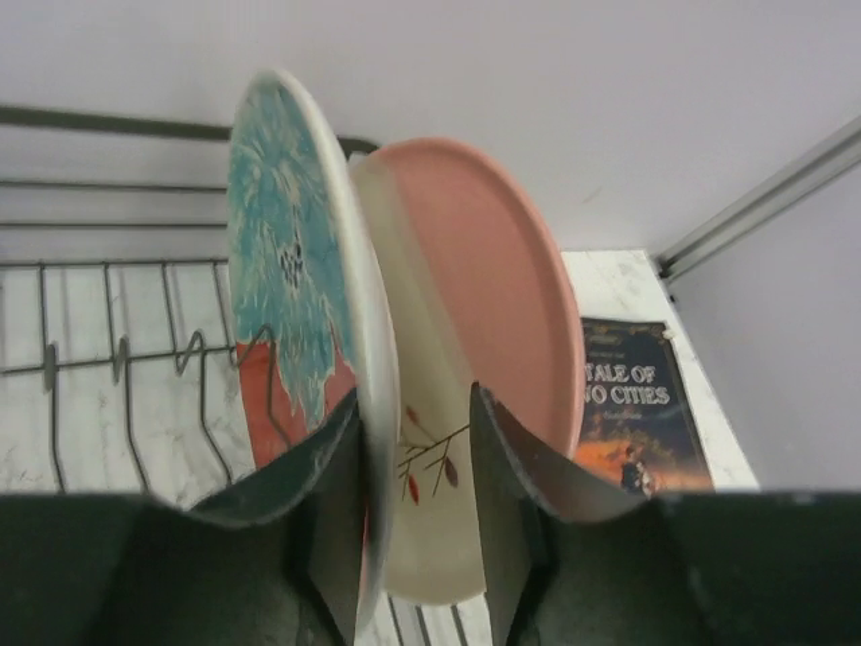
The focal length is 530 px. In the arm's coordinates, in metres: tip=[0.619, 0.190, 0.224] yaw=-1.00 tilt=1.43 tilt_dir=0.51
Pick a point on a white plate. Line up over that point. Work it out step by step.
White plate: at (283, 211)
Going straight down, the gripper lands at: (287, 525)
Gap right in the picture ≈ -0.045 m
Gap up in the picture ≈ 0.073 m
Picture right, in the arm's axes = (cos(yaw), sin(yaw)) = (cos(-1.00), sin(-1.00)) = (0.540, -0.841)
Picture up, in the arm's axes = (-sin(yaw), cos(yaw)) = (0.841, 0.540)
Move = gap right · picture right + gap up · picture up = -0.045 · (0.540, -0.841) + 0.073 · (0.841, 0.540) = (0.037, 0.077) m
Goal = tip + move = (0.619, 0.190) + (0.037, 0.077) = (0.656, 0.267) m
Length of the move = √(0.037² + 0.077²) = 0.085 m
Already lined up (within 0.02 m)? 0.085 ≥ 0.02, so no
